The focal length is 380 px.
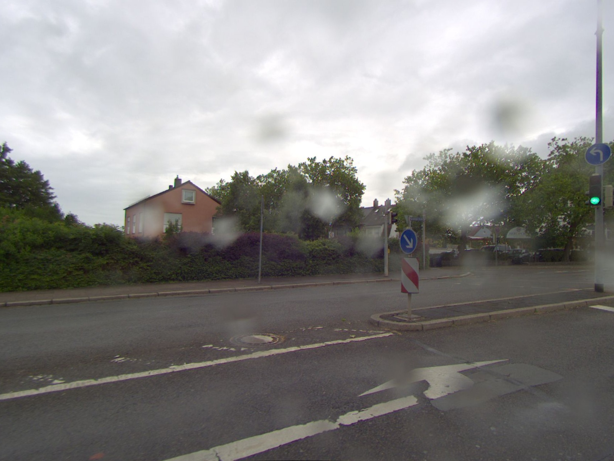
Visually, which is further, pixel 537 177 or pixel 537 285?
pixel 537 177

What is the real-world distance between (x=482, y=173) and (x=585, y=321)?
34040 mm

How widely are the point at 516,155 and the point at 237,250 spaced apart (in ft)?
109

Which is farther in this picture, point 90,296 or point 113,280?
point 113,280

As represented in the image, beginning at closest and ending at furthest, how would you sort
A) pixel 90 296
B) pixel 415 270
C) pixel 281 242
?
pixel 415 270
pixel 90 296
pixel 281 242

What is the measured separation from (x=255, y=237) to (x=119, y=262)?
207 inches

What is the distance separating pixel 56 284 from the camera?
38.4 feet

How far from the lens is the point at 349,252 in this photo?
18.6m

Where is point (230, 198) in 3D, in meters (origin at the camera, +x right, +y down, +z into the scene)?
(-8.09, -3.28, 39.58)

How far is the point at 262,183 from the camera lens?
66.9m

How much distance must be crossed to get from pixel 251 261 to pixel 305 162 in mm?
41008

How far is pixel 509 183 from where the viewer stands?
3742 cm

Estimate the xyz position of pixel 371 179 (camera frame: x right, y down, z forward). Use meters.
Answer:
(1.16, -0.88, 6.87)

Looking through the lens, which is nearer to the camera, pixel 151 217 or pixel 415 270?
pixel 415 270

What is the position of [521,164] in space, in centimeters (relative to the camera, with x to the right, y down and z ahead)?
(2098, -614, 3747)

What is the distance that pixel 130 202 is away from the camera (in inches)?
1833

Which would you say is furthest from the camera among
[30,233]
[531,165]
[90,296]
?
[531,165]

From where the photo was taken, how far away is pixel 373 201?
22.4ft

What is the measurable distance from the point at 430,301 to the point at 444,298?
0.74 feet

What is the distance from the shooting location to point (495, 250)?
126 feet

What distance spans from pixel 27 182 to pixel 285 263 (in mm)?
48592

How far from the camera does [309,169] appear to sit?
179 feet

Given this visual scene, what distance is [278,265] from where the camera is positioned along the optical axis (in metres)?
16.5
